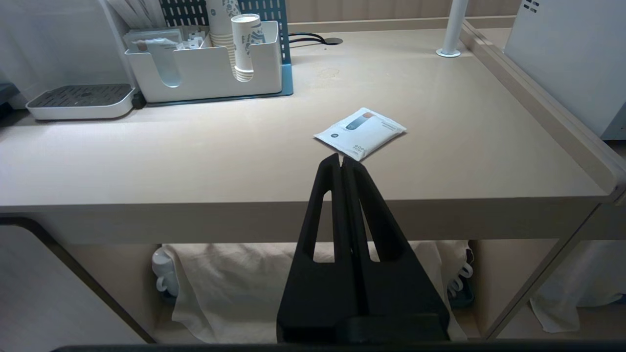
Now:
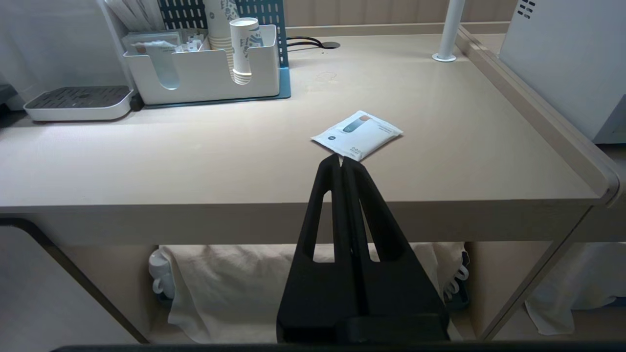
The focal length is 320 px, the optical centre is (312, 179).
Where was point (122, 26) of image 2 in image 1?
[123, 23]
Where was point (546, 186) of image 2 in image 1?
[552, 183]
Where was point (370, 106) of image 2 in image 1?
[374, 103]
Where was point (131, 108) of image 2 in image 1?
[133, 106]
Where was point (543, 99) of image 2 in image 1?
[549, 94]
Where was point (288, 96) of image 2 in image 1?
[291, 93]
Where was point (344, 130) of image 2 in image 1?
[347, 127]
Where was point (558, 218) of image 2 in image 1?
[564, 216]
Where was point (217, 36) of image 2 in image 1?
[219, 33]
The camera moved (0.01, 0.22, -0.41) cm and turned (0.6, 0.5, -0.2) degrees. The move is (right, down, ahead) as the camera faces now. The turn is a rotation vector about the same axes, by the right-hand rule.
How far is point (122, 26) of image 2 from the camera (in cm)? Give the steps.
Match in image 1: (123, 23)
Lens distortion: small
With the camera's turn undone = (123, 23) rotated by (-0.6, -0.5, 0.2) degrees = (121, 26)
Parallax in x = 121 - 122 = -1 px, too small to triangulate
Depth ~ 60.8 cm
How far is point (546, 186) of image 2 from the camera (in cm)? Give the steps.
Match in image 1: (552, 183)
Lens distortion: small
With the camera's turn undone = (552, 183) rotated by (-0.6, -0.5, 0.2) degrees = (548, 187)
Parallax in x = 548 - 546 = 2 px, too small to triangulate
Depth ~ 44.6 cm
